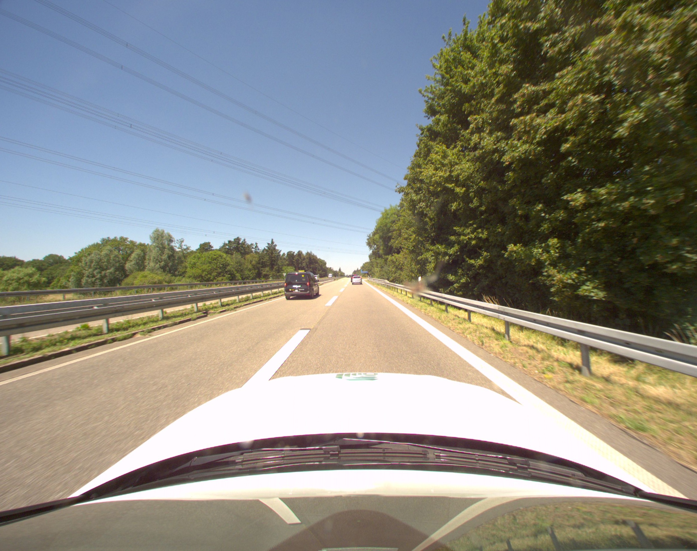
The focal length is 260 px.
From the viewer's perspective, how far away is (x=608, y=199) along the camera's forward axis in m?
5.13

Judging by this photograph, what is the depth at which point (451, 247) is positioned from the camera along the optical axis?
1251 cm

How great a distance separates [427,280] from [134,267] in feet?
293

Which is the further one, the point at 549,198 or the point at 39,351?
the point at 549,198

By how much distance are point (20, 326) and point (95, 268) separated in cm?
9074

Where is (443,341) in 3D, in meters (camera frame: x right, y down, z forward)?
(2.07, 1.52, 5.98)

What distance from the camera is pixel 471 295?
10.7 m

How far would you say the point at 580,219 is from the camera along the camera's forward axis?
18.7ft

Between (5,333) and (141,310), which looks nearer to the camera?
(5,333)

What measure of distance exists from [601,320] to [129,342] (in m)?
11.6

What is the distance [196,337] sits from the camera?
269 inches

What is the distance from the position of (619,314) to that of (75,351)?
42.8 feet

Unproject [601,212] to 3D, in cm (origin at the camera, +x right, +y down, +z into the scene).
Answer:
(494, -121, 519)

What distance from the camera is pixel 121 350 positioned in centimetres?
573

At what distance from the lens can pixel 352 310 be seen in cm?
1168

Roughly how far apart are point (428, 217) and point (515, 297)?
254 inches

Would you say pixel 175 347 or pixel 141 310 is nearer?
pixel 175 347

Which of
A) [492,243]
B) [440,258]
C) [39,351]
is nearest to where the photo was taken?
[39,351]

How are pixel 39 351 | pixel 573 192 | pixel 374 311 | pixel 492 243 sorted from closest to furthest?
pixel 39 351
pixel 573 192
pixel 492 243
pixel 374 311

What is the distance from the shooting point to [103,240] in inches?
3071

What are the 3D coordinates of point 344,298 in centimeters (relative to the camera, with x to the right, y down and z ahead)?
(-65, 172, 1831)

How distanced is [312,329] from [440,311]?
534 cm

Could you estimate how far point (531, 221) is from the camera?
7260 millimetres
